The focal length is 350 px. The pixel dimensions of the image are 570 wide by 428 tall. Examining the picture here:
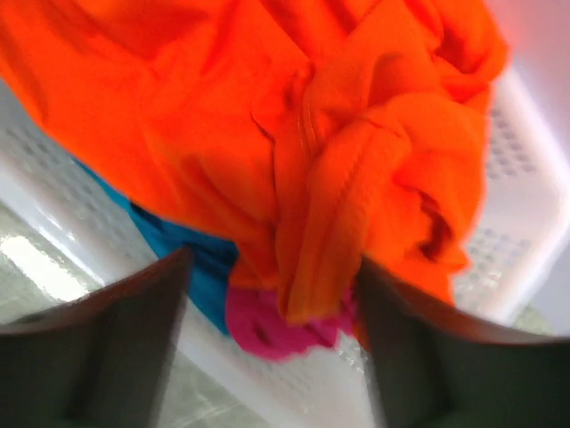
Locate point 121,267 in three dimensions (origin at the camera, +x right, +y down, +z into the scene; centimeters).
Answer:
(-8.5, 2.7, 18.3)

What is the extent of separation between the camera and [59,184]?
0.601 ft

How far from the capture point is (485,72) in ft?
0.660

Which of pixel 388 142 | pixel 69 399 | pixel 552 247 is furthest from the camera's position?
pixel 552 247

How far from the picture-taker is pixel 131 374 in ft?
0.309

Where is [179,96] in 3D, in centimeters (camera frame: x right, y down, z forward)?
(-5.2, -5.9, 17.2)

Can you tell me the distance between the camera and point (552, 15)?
188 millimetres

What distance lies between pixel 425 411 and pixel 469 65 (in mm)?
203

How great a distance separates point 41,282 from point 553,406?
0.298m

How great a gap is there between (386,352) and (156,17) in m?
0.174

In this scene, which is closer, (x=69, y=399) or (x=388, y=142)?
(x=69, y=399)

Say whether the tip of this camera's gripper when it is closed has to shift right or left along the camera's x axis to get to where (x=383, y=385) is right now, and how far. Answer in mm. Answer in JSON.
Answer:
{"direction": "right", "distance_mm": 35}

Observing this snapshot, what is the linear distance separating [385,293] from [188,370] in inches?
9.59

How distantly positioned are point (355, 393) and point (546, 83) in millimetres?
297

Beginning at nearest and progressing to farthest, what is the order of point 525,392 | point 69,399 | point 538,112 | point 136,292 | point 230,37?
point 525,392 → point 69,399 → point 136,292 → point 230,37 → point 538,112

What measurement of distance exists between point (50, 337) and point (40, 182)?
5.64 inches

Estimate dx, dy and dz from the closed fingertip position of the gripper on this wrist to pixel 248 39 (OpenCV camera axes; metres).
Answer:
(-0.012, -0.105, 0.023)

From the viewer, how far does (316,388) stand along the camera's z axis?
1.052 ft

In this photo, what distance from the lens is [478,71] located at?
202 millimetres

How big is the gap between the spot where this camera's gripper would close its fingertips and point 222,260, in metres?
0.065

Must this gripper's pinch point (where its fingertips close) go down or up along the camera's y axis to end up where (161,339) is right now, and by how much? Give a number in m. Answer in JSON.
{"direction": "down", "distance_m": 0.024}

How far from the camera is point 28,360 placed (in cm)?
5.7

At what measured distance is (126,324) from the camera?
91mm

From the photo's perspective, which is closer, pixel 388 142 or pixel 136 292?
pixel 136 292

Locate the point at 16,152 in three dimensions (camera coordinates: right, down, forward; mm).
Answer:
(-135, -32, 174)

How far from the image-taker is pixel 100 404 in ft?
0.259

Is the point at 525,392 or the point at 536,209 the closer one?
the point at 525,392
